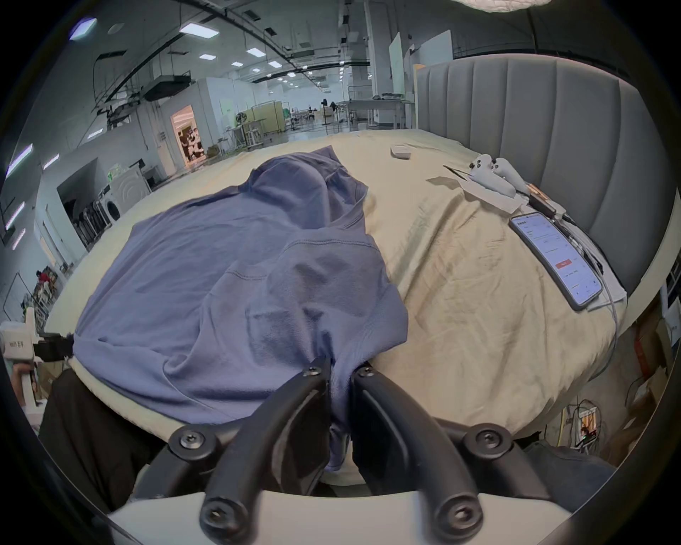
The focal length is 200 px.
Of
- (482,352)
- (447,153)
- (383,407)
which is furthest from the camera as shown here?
(447,153)

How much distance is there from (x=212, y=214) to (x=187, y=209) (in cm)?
13.2

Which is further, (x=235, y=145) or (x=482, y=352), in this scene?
(x=235, y=145)

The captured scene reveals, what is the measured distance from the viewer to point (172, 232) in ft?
1.01

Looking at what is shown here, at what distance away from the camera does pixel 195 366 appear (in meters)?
0.12

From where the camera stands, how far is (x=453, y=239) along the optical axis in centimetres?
20.1

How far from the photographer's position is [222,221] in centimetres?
29.7

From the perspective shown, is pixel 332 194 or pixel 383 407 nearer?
pixel 383 407

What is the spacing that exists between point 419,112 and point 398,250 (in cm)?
101.6

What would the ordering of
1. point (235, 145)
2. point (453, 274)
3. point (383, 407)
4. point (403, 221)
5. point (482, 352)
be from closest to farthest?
1. point (383, 407)
2. point (482, 352)
3. point (453, 274)
4. point (403, 221)
5. point (235, 145)

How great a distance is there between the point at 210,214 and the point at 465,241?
0.42m

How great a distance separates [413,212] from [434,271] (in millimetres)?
106

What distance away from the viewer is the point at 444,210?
232mm

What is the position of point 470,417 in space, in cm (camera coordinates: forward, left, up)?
(8.5, -7.9, -8.8)

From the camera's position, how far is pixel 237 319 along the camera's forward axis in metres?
0.15

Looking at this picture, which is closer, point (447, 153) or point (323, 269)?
point (323, 269)

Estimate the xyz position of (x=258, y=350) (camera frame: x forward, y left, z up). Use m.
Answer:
(0.132, 0.060, -0.057)

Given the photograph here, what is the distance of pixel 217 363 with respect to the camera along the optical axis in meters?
0.12

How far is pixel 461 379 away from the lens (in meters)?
0.10

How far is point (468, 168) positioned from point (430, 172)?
130 mm

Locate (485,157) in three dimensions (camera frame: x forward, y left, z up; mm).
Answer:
(307, -304, 243)

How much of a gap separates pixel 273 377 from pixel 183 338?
0.10m

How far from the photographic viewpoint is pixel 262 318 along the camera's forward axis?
14.1 centimetres
